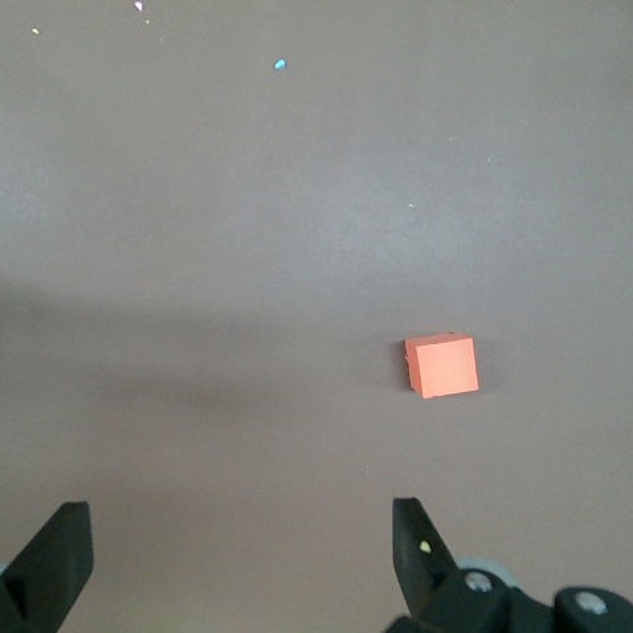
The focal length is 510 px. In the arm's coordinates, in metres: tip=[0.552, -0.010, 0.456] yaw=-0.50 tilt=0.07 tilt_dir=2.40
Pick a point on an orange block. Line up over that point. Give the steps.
Orange block: pixel (442, 367)
Spot straight below the gripper: (289, 331)
Offset right in the picture ≈ 0.168 m
Offset up in the picture ≈ -0.034 m
Picture right, in the arm's axes = (cos(yaw), sin(yaw)) = (cos(-0.50), sin(-0.50)) = (0.878, -0.479)
Picture up, in the arm's axes = (-sin(yaw), cos(yaw)) = (0.479, 0.878)
Move = offset right × picture right + offset up × picture up = 0.168 × (0.878, -0.479) + (-0.034) × (0.479, 0.878) = (0.131, -0.110) m
Target = tip + move = (0.552, -0.010) + (0.131, -0.110) = (0.683, -0.120) m
Distance to move = √(0.131² + (-0.110)²) = 0.171 m
Lined up before the move (within 0.02 m)? 0.171 ≥ 0.02, so no
